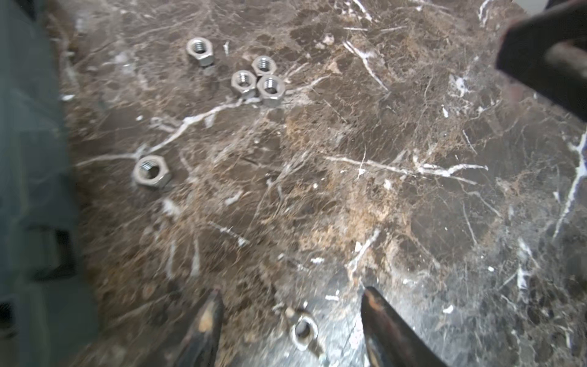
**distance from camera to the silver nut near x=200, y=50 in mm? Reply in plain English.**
The camera is 195 millimetres from the silver nut near x=200, y=50.

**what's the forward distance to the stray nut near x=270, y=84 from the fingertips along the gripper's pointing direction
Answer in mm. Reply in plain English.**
Estimated 148 millimetres.

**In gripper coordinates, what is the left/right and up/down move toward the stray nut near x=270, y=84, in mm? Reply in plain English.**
The sideways and vertical offset from the gripper's axis to the stray nut near x=270, y=84 is 20 millimetres left and 77 millimetres up.

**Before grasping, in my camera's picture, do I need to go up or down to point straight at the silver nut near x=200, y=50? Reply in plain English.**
Up, in the image.

